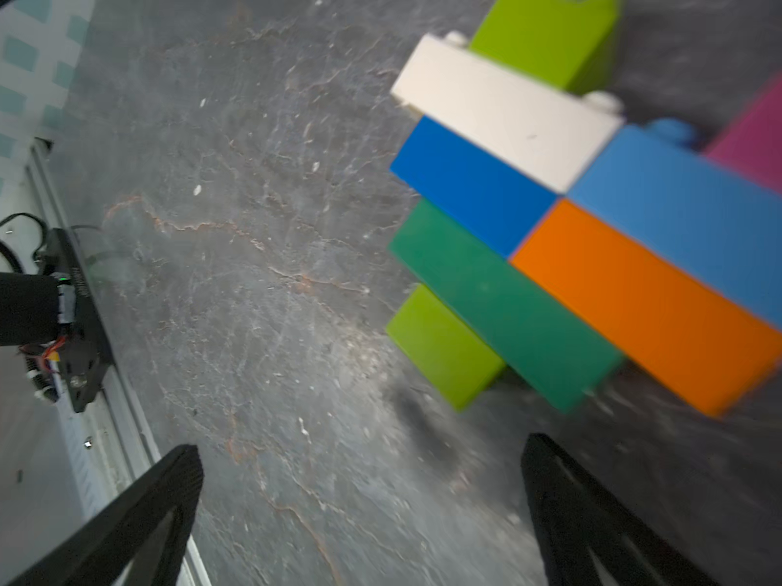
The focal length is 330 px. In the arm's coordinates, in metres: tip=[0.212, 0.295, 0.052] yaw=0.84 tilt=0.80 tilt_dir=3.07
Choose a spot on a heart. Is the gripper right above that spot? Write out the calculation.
Heart: pixel (578, 219)
Spot straight below the gripper: (411, 435)
Offset right in the image ≈ 0.057 m
Offset up in the image ≈ 0.061 m
Image right, in the arm's axes = (cos(yaw), sin(yaw)) = (cos(0.84), sin(0.84)) = (0.667, 0.745)
Image up, in the arm's axes = (-sin(yaw), cos(yaw)) = (-0.745, 0.667)
Move = offset right · image right + offset up · image up = 0.057 · (0.667, 0.745) + 0.061 · (-0.745, 0.667) = (-0.007, 0.083) m
Goal = tip + move = (0.212, 0.295) + (-0.007, 0.083) = (0.205, 0.378) m
Distance to move = √((-0.007)² + 0.083²) = 0.083 m
Lined up (within 0.02 m)? 0.083 ≥ 0.02, so no
